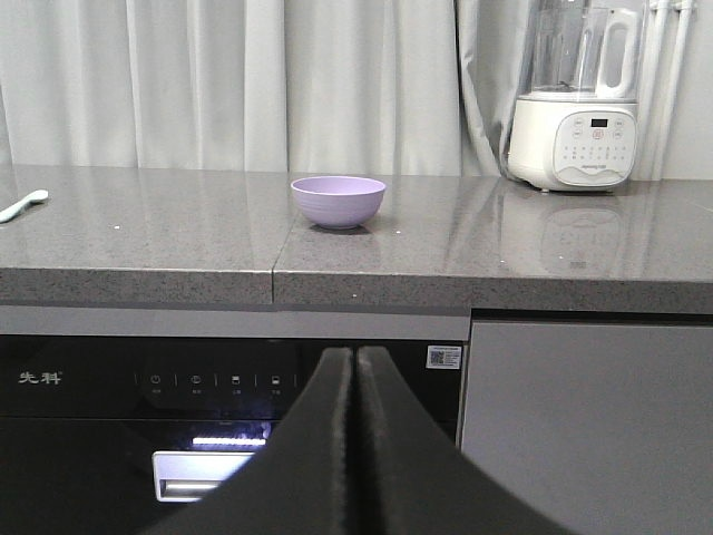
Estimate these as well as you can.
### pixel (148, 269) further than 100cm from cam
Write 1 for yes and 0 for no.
0

